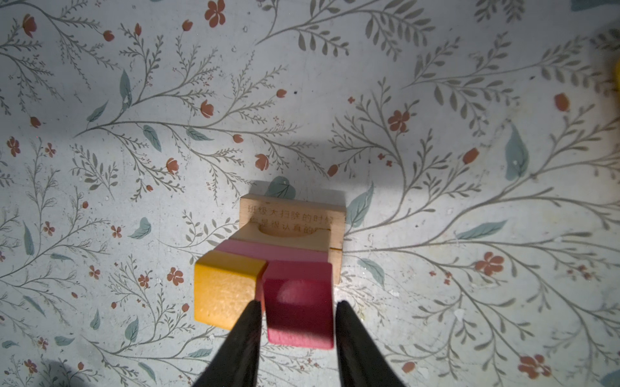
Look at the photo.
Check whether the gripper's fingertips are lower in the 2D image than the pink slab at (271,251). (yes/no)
Yes.
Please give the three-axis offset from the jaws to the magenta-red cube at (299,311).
1 millimetre to the right, 6 millimetres up, 4 millimetres back.
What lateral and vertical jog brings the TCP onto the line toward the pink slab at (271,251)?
13 millimetres to the left, 9 millimetres up.
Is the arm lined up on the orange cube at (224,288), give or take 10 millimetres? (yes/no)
No.
